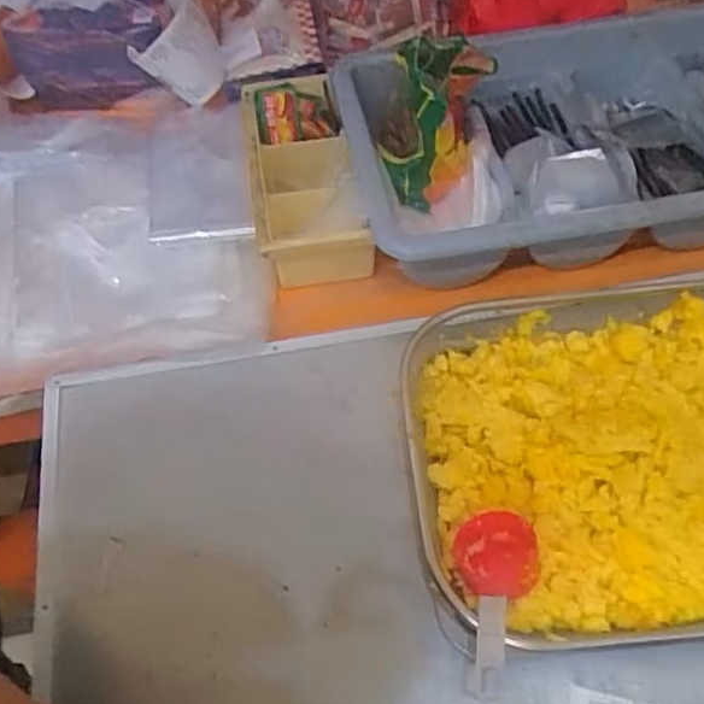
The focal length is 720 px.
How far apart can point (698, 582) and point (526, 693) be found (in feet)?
0.452

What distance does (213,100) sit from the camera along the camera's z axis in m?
0.808

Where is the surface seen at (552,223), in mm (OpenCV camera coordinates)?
(171, -109, 622)

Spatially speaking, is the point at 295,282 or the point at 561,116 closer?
the point at 295,282

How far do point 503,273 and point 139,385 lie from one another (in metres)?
0.366

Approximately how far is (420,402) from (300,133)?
1.164ft

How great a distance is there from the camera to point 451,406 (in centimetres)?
55.9

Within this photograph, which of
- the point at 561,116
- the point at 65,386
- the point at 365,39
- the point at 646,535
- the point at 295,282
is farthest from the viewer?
the point at 365,39

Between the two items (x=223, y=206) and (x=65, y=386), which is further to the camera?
(x=223, y=206)

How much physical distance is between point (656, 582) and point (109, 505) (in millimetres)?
411

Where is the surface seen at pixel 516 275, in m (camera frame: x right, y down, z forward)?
(0.164, -0.076, 0.723)

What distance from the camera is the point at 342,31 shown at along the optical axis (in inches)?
36.65

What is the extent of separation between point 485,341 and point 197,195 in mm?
327

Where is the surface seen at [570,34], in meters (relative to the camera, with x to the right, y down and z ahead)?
(0.236, -0.342, 0.800)

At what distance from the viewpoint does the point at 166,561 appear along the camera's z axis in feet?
1.780

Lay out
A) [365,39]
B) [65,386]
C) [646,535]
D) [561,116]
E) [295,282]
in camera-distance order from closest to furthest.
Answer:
[646,535], [65,386], [295,282], [561,116], [365,39]

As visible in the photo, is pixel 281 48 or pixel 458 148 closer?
pixel 458 148

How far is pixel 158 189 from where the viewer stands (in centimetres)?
73.5

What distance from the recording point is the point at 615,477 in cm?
50.6

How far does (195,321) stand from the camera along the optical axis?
65.6 centimetres

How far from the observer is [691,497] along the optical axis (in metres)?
0.508

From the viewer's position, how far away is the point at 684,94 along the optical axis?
0.777 metres

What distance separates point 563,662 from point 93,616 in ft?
1.116
